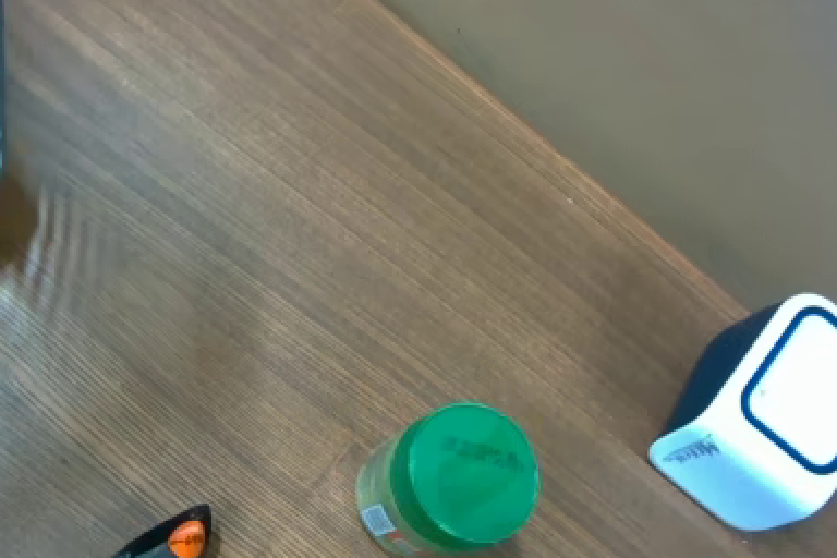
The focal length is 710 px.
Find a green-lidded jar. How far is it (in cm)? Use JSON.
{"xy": [447, 478], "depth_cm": 31.9}
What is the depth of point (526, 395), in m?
0.445
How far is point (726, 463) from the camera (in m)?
0.416
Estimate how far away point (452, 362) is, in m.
0.439
